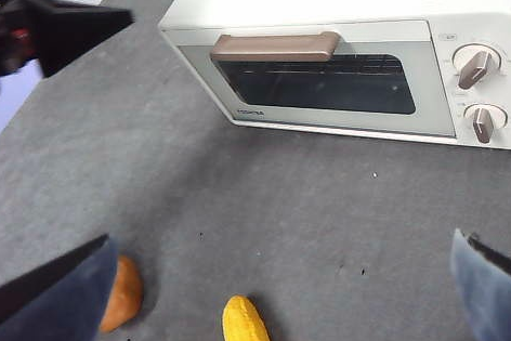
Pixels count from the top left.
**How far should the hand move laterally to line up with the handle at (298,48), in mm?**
right 7

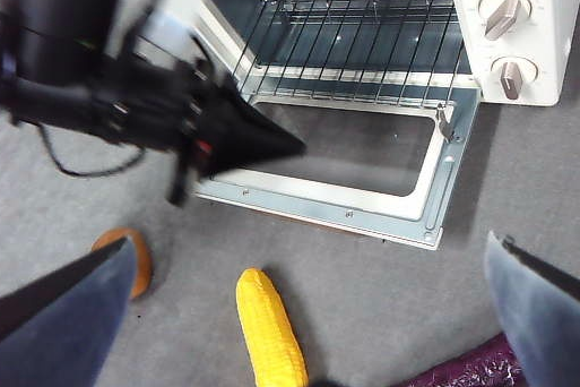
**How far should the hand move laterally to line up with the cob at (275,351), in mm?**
left 35

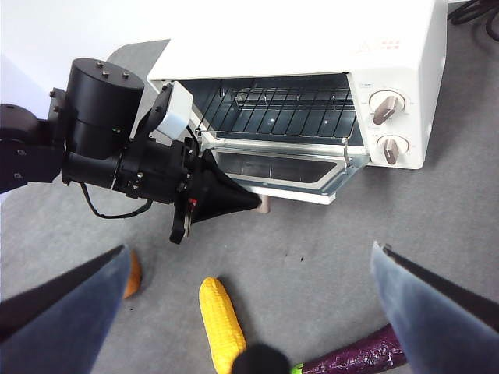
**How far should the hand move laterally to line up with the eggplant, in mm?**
right 129

